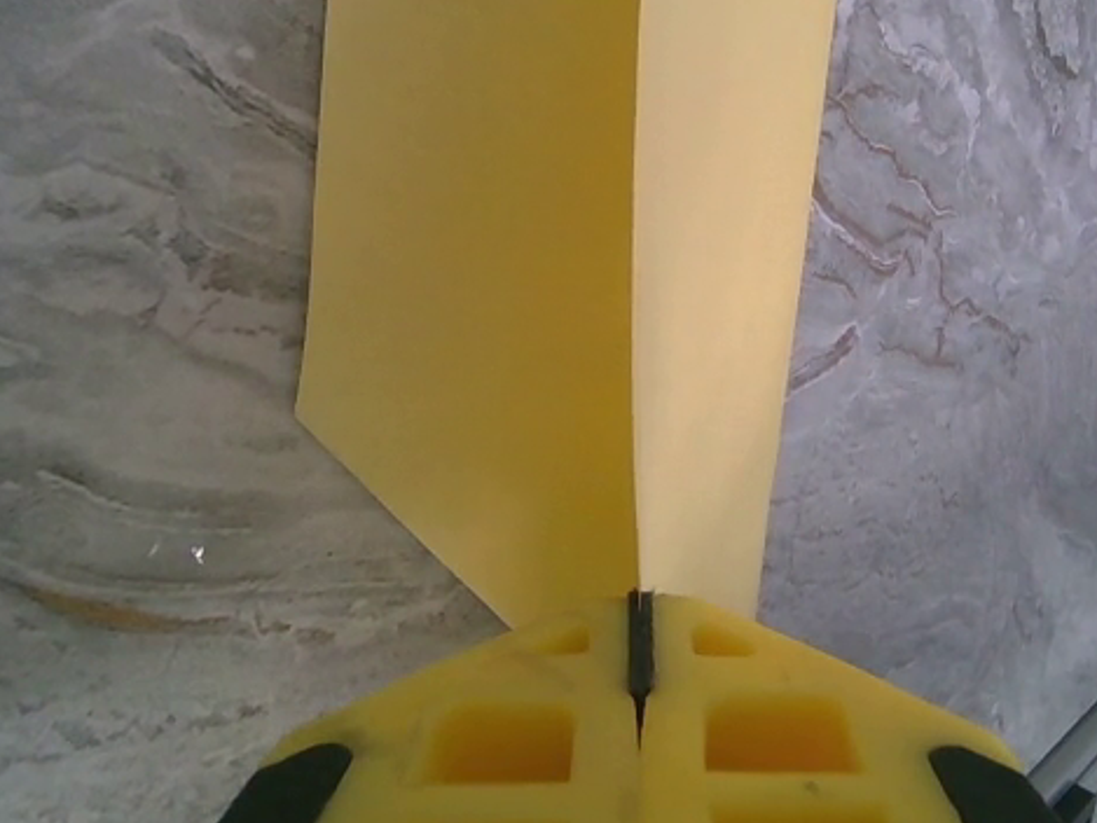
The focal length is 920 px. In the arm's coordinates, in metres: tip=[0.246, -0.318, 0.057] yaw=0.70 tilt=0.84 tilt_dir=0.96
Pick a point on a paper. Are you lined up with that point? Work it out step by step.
Paper: at (485, 209)
Where the gripper would land if lowered vertically: (507, 576)
Offset right in the picture ≈ 0.001 m
Offset up in the picture ≈ 0.042 m
Picture right, in the arm's axes = (cos(yaw), sin(yaw)) = (cos(0.70), sin(0.70)) = (0.765, 0.644)
Picture up, in the arm's axes = (-sin(yaw), cos(yaw)) = (-0.644, 0.765)
Move = offset right × picture right + offset up × picture up = 0.001 × (0.765, 0.644) + 0.042 × (-0.644, 0.765) = (-0.026, 0.033) m
Target = tip + move = (0.246, -0.318) + (-0.026, 0.033) = (0.220, -0.285) m
Distance to move = √((-0.026)² + 0.033²) = 0.042 m
Lined up (within 0.02 m)? 0.042 ≥ 0.02, so no
